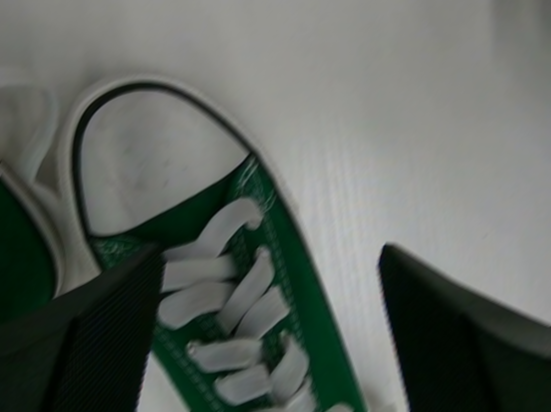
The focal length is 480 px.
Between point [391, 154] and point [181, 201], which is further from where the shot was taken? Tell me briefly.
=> My answer is point [391, 154].
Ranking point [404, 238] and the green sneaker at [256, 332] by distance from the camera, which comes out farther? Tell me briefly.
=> I think point [404, 238].
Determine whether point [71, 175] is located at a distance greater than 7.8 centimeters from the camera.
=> yes
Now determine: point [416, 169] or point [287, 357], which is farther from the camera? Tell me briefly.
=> Point [416, 169] is farther.
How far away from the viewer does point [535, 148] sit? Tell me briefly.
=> Somewhere near 28.6 centimeters.
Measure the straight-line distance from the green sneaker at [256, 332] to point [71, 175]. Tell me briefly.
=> My estimate is 9.1 centimeters.
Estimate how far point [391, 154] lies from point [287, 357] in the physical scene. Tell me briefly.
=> Around 13.0 centimeters.
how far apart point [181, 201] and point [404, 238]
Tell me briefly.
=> About 13.4 centimeters.
